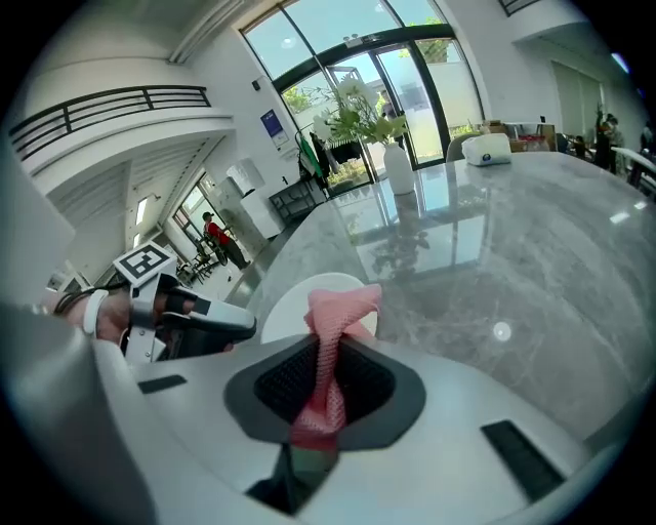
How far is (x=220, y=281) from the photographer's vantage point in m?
3.09

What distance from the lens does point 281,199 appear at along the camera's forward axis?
9.960 feet

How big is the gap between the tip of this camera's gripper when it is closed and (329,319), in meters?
0.01

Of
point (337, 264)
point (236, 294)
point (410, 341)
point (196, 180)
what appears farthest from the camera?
point (196, 180)

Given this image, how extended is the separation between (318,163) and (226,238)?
2514 mm

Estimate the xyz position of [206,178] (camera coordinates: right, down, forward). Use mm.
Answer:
(-3167, -2088, 3147)

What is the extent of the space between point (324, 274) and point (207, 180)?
477.2 cm

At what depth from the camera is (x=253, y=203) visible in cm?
285.9

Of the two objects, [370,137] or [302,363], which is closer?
[302,363]

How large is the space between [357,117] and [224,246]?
3619mm

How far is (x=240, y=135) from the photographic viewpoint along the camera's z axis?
2.35 meters

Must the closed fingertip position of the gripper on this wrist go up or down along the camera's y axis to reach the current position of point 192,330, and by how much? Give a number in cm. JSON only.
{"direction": "down", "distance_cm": 2.7}

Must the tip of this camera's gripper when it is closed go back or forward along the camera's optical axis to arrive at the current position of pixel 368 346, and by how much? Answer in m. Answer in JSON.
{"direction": "back", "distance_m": 0.028}

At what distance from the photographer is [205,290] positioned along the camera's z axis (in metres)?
3.20

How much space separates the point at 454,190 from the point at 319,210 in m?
0.42

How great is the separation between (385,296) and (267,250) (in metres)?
3.18

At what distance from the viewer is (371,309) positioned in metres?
0.11

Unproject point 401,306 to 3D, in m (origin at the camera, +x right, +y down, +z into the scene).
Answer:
(0.078, 0.050, 0.149)

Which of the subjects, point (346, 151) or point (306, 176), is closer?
point (346, 151)

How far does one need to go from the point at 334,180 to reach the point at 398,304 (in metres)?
3.47

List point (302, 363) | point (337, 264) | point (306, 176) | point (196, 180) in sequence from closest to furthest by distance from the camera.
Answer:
point (302, 363)
point (337, 264)
point (306, 176)
point (196, 180)

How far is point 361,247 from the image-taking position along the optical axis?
262 millimetres

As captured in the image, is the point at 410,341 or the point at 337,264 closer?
the point at 410,341

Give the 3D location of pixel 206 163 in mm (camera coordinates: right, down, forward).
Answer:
(-2878, -2264, 2749)

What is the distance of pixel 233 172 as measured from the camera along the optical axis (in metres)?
2.62

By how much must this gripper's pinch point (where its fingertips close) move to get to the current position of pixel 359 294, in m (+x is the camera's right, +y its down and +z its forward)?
(0.032, -0.024, 0.011)

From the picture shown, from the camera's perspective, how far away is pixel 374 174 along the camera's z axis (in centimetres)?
282.1
